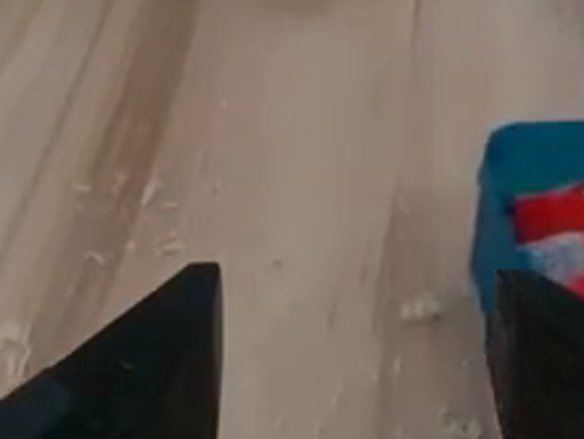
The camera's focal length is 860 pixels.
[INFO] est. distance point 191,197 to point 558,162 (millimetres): 161
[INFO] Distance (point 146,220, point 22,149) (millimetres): 74
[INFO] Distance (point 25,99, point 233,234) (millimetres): 131
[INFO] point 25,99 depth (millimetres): 418
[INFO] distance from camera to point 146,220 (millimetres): 380
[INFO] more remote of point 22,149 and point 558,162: point 22,149
